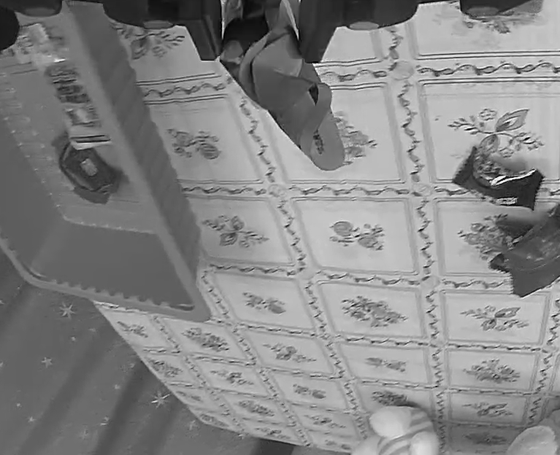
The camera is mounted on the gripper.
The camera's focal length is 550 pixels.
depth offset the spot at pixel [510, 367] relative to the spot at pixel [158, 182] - 8.4 centimeters
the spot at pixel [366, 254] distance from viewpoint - 40.1 centimeters
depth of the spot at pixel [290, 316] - 49.3 centimeters
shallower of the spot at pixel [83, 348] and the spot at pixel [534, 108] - the spot at pixel [534, 108]
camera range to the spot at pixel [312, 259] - 42.6 centimeters
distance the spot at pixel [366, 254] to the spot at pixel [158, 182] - 16.0 centimeters
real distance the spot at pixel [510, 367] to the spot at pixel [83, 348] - 78.6 centimeters
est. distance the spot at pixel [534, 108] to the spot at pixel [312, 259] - 21.2 centimeters
